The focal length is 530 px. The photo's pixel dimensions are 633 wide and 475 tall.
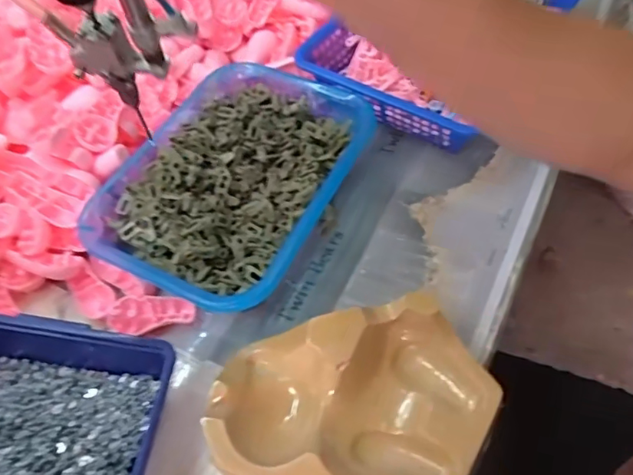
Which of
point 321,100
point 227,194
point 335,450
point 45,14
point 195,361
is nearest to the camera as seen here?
point 45,14

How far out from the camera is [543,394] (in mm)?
565

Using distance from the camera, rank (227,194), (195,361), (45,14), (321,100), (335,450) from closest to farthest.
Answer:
1. (45,14)
2. (335,450)
3. (195,361)
4. (227,194)
5. (321,100)

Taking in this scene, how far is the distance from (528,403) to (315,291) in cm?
28.5

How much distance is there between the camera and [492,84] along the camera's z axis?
245 millimetres

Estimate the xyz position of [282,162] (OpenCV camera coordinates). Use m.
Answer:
(-0.032, -0.070, 0.505)

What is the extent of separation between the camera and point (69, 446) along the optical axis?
0.375 metres

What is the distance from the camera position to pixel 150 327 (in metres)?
0.437

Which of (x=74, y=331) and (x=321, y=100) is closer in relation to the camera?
(x=74, y=331)

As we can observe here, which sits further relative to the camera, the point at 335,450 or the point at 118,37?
the point at 335,450

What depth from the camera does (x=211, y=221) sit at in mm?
454

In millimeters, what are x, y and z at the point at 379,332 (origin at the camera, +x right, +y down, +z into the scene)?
(48, 74, 402)

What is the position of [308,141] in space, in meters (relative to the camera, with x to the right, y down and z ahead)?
(-0.008, -0.091, 0.510)

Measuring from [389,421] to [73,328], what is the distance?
236 mm

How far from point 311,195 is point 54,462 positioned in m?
0.279

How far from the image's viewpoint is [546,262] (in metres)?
1.258

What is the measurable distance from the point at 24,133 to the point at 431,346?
39.0 cm

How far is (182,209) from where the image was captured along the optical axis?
0.454 m

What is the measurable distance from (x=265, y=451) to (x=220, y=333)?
0.123m

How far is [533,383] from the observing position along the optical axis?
571mm

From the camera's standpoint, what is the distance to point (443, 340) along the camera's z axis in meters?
0.383

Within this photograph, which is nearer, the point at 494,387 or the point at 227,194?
the point at 494,387

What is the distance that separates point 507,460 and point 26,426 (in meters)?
0.454
